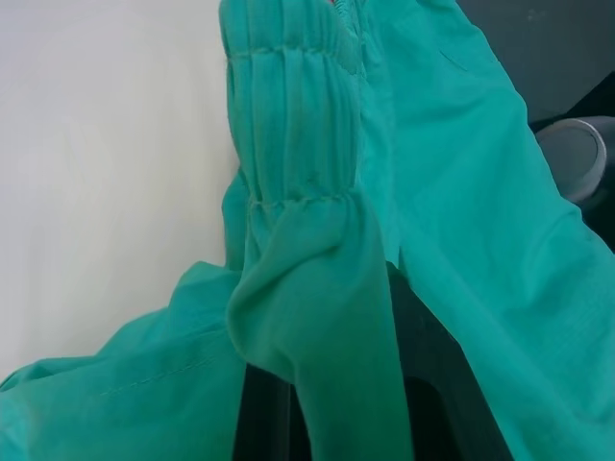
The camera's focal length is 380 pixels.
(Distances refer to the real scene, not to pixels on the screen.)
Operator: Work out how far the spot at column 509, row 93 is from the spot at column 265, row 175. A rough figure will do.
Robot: 6in
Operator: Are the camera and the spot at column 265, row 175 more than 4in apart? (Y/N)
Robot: N
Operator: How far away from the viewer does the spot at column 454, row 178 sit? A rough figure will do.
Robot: 6in
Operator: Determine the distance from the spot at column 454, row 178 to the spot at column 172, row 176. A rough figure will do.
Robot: 6in
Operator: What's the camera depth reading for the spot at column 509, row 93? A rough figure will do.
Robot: 7in
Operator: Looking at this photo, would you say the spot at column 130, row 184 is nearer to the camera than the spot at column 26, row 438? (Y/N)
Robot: N
